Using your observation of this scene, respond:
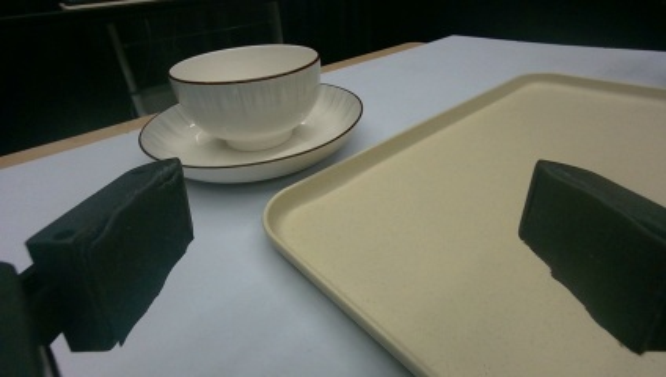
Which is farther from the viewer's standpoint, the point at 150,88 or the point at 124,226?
the point at 150,88

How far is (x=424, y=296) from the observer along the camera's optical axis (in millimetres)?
151

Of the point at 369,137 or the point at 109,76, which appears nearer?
the point at 369,137

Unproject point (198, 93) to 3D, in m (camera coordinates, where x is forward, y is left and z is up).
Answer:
(0.223, 0.087, 0.062)

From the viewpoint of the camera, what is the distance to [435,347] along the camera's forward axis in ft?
0.42

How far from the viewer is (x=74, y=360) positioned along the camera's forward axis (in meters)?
0.13

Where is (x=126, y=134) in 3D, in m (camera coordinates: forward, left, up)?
(0.348, 0.211, 0.055)

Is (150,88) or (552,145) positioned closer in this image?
(552,145)

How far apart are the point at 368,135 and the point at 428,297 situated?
179mm

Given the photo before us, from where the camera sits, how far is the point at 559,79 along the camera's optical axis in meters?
0.37

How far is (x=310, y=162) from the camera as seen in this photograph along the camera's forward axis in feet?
0.76

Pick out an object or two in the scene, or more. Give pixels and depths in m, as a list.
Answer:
- bowl (247, 93): 0.220 m

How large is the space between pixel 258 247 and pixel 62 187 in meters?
0.19

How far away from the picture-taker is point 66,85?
3.956 ft

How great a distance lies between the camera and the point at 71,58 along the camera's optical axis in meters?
1.19

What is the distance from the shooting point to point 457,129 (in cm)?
29.6

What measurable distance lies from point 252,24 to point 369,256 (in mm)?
1893

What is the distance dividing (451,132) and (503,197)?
0.10 metres
